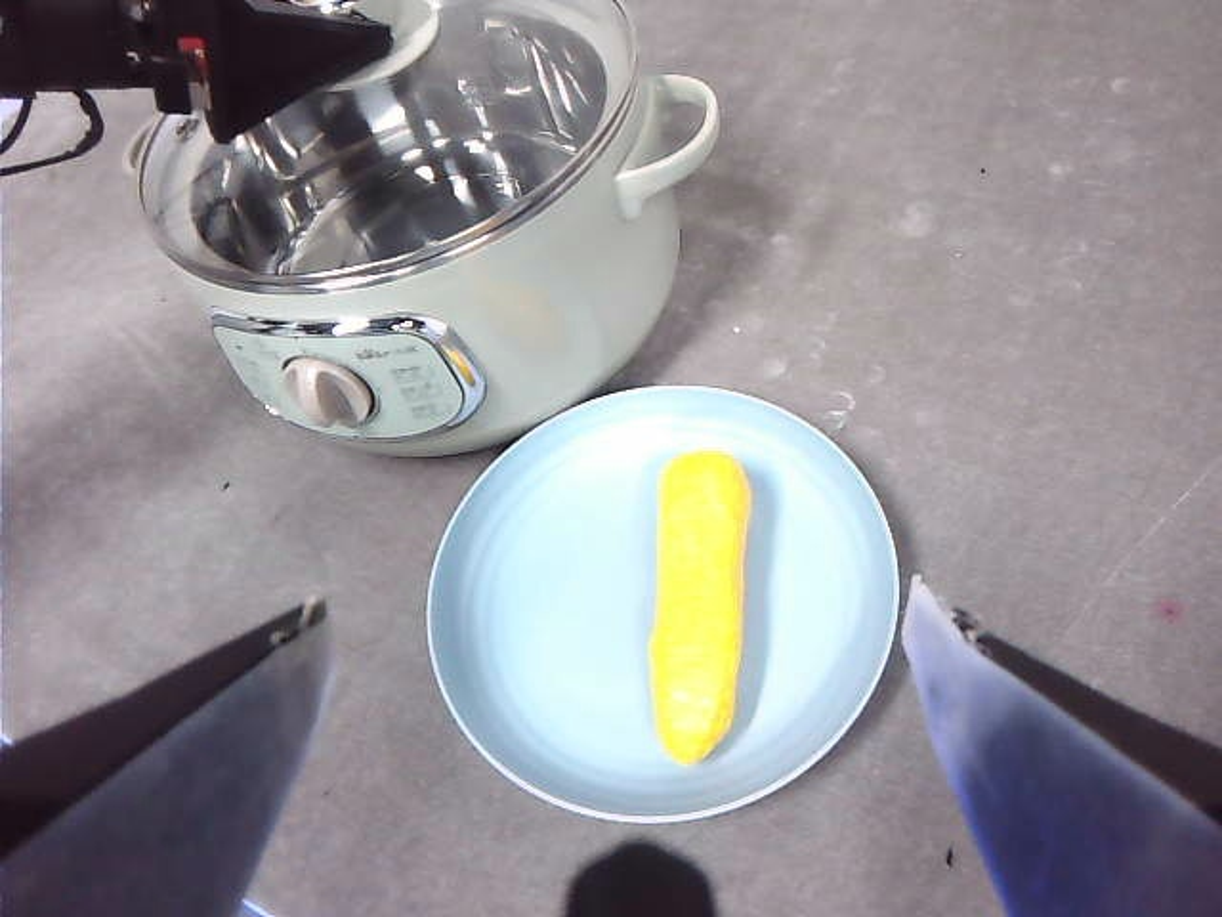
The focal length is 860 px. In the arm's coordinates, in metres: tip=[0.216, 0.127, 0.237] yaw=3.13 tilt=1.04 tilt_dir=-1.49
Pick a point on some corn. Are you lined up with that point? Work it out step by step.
Corn: at (699, 602)
Spot straight below the gripper: (716, 913)
Offset right in the image ≈ 0.003 m
Offset up in the image ≈ 0.101 m
Image right, in the arm's axes = (cos(yaw), sin(yaw)) = (cos(3.13), sin(3.13)) = (-1.000, 0.012)
Image up, in the arm's axes = (-sin(yaw), cos(yaw)) = (-0.012, -1.000)
Move = offset right * image right + offset up * image up = 0.003 * (-1.000, 0.012) + 0.101 * (-0.012, -1.000) = (-0.004, -0.101) m
Target = tip + move = (0.216, 0.127) + (-0.004, -0.101) = (0.212, 0.026) m
Distance to move = sqrt((-0.004)^2 + (-0.101)^2) = 0.101 m
Lined up (within 0.02 m)? 0.101 >= 0.02, so no
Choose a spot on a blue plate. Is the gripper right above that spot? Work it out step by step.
Blue plate: at (514, 629)
Spot straight below the gripper: (716, 913)
Offset right in the image ≈ -0.080 m
Offset up in the image ≈ 0.111 m
Image right, in the arm's axes = (cos(yaw), sin(yaw)) = (cos(3.13), sin(3.13)) = (-1.000, 0.012)
Image up, in the arm's axes = (-sin(yaw), cos(yaw)) = (-0.012, -1.000)
Move = offset right * image right + offset up * image up = -0.080 * (-1.000, 0.012) + 0.111 * (-0.012, -1.000) = (0.079, -0.112) m
Target = tip + move = (0.216, 0.127) + (0.079, -0.112) = (0.295, 0.015) m
Distance to move = sqrt(0.079^2 + (-0.112)^2) = 0.137 m
Lined up (within 0.02 m)? 0.137 >= 0.02, so no
